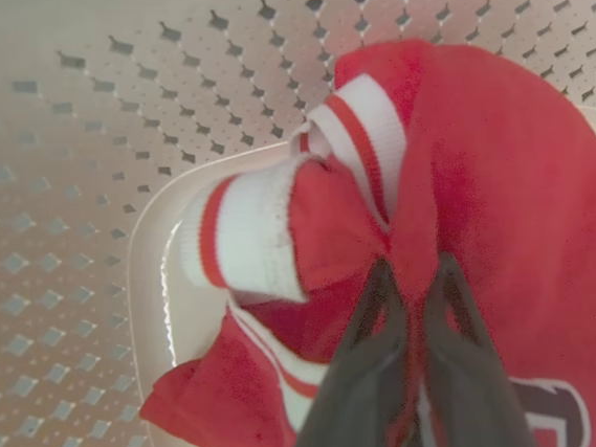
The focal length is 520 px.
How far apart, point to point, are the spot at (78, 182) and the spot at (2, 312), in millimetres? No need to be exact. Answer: approx. 43 millimetres
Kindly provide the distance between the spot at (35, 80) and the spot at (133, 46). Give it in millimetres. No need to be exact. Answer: approx. 25 millimetres
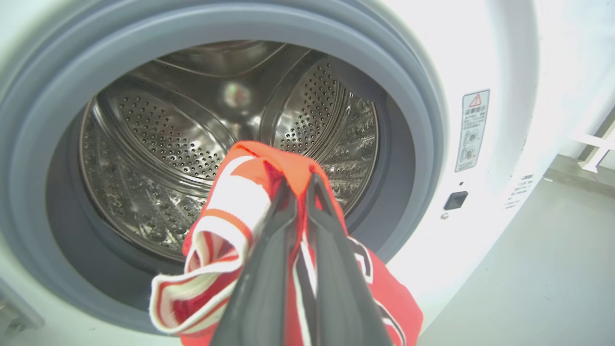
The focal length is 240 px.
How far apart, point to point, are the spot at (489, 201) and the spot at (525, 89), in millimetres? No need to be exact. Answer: approx. 125 millimetres
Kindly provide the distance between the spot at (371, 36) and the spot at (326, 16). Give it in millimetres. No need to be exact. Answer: approx. 28 millimetres
